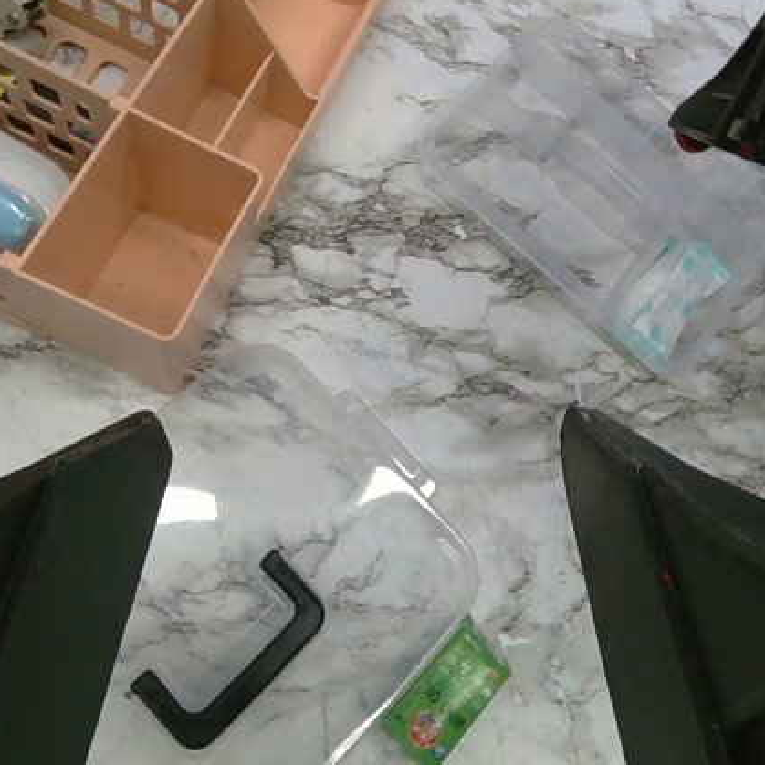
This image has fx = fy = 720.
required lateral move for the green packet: right
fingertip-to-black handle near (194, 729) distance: 0.212 m
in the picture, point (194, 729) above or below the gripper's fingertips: below
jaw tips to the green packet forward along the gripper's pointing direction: 0.005 m
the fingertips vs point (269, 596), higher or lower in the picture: higher
